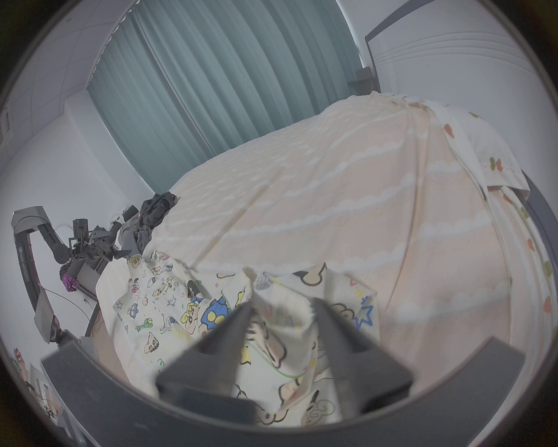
3D dist pixel 261,84 to pixel 202,325: 1.600 m.
farther from camera (pixel 314,198 vs pixel 201,320): Pixel 314,198.
sensor-to-pixel 202,325 distance: 0.149 m.
pixel 174,255 distance to camera: 0.350 m.
range to pixel 184,152: 1.584 m.
